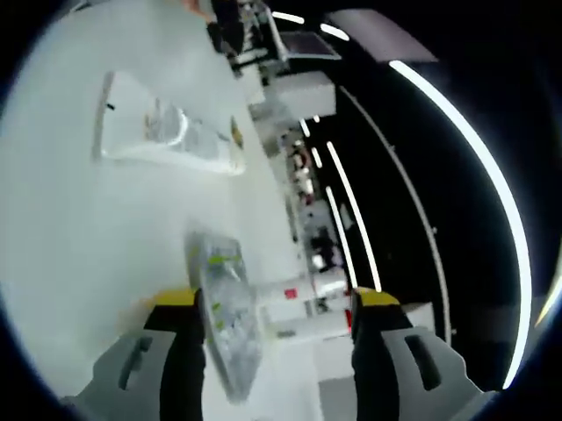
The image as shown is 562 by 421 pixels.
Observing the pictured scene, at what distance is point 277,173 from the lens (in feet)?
9.939

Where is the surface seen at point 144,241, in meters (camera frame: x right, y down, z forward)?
(-0.079, 0.019, 0.088)

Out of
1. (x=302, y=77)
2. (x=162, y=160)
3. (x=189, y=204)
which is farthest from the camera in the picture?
(x=302, y=77)

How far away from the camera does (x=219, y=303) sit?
14.8 cm

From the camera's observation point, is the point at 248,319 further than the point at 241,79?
No

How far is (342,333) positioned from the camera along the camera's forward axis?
8.93 inches

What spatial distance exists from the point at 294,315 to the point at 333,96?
4941 millimetres

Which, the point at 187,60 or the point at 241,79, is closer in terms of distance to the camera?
the point at 187,60

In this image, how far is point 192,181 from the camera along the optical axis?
0.162m

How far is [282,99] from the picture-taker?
3811 millimetres

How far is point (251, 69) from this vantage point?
1513mm

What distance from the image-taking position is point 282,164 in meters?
3.079

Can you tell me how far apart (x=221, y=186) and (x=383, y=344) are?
230mm

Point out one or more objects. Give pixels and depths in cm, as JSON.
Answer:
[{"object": "crinkly silvery sachet", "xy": [226, 311], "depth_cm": 15.4}, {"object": "pale tube", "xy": [171, 132], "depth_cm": 10.5}]

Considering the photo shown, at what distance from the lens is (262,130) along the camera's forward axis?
3550 mm

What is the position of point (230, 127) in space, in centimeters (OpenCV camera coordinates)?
(-9.3, -15.9, 32.8)

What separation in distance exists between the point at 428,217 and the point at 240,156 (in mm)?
2942

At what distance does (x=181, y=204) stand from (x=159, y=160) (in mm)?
40
